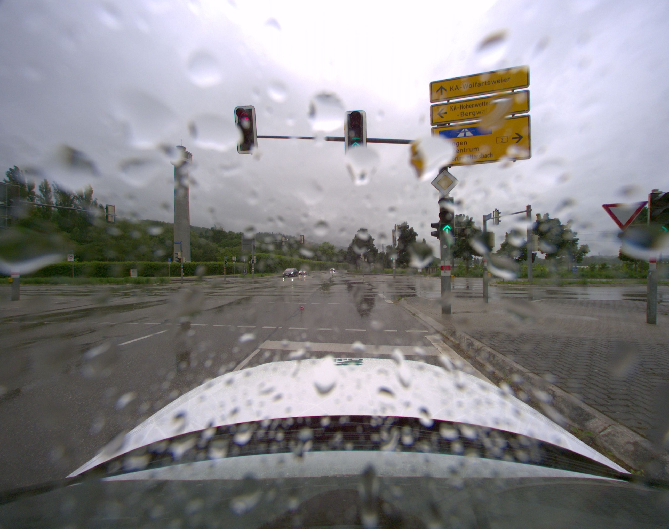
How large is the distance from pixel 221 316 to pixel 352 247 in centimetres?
4660

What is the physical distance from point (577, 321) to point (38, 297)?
82.0 feet

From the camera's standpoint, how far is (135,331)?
6.09m

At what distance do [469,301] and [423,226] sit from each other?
410cm

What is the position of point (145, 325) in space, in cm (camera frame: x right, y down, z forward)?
(-513, 164, 664)

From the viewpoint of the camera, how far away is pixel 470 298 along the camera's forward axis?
11136 millimetres

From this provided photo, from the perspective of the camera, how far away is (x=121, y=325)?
22.3 feet

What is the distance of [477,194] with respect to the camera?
7406mm

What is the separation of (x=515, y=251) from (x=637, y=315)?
165 ft

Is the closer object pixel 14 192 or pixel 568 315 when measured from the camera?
pixel 568 315

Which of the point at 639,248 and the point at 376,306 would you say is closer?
the point at 376,306

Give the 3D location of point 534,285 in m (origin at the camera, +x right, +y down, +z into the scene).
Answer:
(13.05, 1.49, 16.76)

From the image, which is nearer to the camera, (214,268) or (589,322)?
(589,322)

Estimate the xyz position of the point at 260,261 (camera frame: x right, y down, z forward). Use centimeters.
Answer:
(-1537, -36, 4868)

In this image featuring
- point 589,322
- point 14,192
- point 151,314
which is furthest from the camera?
point 14,192

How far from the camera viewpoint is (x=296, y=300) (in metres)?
11.2

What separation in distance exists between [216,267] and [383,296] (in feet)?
149

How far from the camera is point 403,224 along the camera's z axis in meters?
45.5

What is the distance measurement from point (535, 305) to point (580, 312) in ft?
4.34

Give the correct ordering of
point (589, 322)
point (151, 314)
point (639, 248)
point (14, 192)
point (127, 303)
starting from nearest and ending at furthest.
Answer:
1. point (589, 322)
2. point (151, 314)
3. point (127, 303)
4. point (14, 192)
5. point (639, 248)

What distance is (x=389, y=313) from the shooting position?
7722mm

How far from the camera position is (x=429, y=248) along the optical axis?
7810 millimetres

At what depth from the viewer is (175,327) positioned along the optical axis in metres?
6.40
